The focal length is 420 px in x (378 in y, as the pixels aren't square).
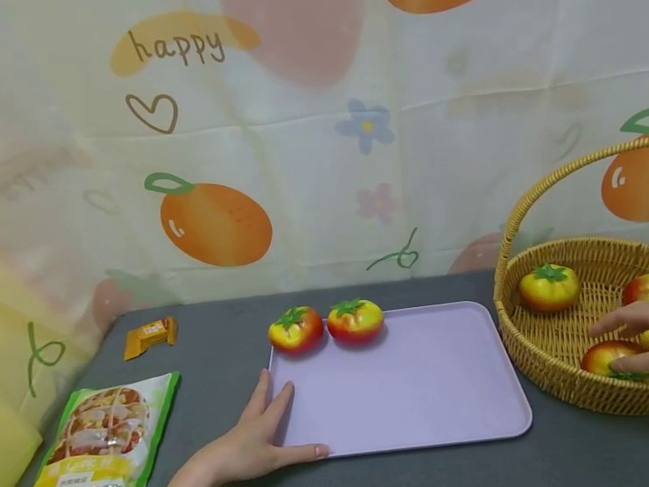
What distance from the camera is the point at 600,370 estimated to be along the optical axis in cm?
40.1

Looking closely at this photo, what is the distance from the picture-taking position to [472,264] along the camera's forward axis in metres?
0.648

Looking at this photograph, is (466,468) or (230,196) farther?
(230,196)

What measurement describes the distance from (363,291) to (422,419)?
11.00 inches

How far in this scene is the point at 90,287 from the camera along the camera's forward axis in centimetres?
68.0

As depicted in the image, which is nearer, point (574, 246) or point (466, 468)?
point (466, 468)

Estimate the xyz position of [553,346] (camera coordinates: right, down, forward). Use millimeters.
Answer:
(286, 143, 498)

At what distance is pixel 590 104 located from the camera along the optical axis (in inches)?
18.99

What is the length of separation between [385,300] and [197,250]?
1.017 feet

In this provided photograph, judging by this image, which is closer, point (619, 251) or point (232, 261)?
point (619, 251)

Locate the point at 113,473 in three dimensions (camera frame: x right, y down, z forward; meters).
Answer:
(-0.223, 0.272, 0.454)

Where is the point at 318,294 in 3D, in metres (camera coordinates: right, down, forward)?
(-0.009, 0.096, 0.719)

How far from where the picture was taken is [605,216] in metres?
0.580

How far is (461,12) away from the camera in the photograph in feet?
1.427

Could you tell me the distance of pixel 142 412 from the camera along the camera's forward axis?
515 mm

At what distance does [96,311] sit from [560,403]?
68.2 cm

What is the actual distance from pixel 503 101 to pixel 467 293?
1.108 feet

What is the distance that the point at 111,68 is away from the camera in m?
0.480

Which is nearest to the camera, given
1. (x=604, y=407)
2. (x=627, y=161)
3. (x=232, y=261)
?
(x=604, y=407)

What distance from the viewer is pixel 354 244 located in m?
0.625

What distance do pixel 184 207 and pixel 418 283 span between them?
372mm

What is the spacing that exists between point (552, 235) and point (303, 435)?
0.461 m

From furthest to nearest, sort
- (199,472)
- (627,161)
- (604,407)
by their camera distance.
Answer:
(627,161), (604,407), (199,472)
